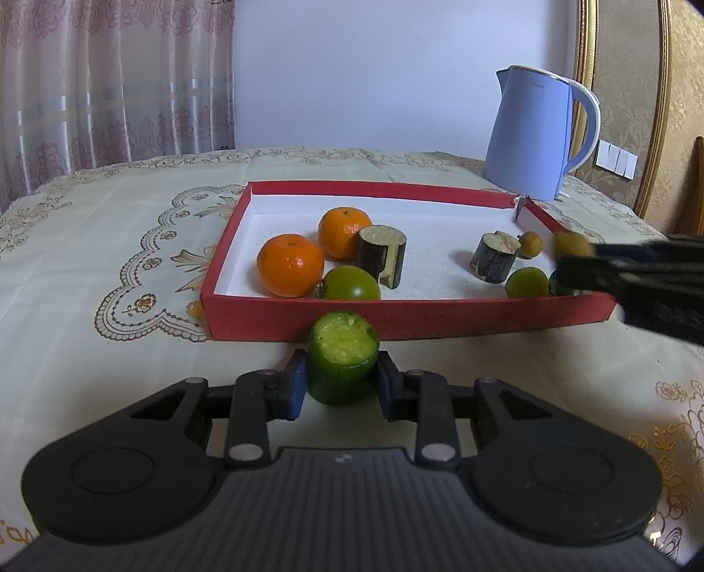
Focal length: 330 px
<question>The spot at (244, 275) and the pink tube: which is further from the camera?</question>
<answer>No pink tube in view, so I can't say.</answer>
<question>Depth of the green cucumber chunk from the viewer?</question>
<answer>5.3 inches</answer>
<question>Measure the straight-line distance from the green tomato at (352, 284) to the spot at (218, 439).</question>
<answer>4.2 inches</answer>
